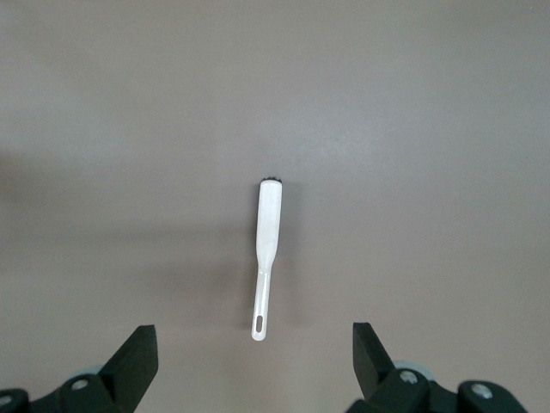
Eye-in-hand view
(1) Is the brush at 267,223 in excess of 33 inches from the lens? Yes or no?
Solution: no
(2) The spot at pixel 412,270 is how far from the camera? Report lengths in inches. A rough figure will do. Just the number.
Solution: 25
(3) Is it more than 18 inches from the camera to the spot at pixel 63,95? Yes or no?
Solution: yes
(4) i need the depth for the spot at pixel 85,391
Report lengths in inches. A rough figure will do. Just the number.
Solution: 4
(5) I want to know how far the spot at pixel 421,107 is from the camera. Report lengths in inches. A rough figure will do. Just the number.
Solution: 24
